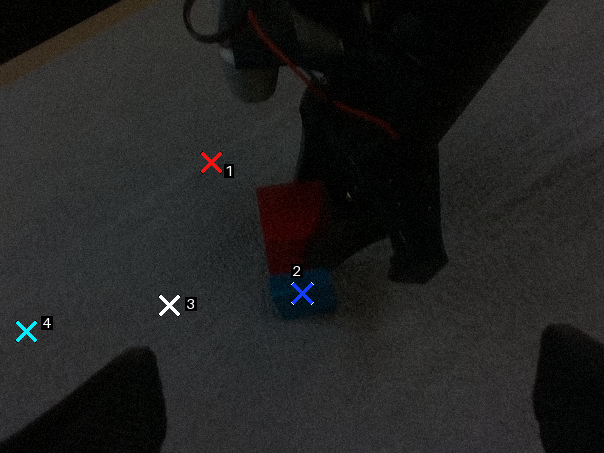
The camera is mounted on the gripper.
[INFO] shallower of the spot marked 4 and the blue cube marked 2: the blue cube marked 2
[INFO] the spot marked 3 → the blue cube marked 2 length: 10.9 cm
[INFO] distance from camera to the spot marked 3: 41.0 cm
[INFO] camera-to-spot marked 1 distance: 47.9 cm
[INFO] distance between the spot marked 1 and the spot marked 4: 18.8 cm
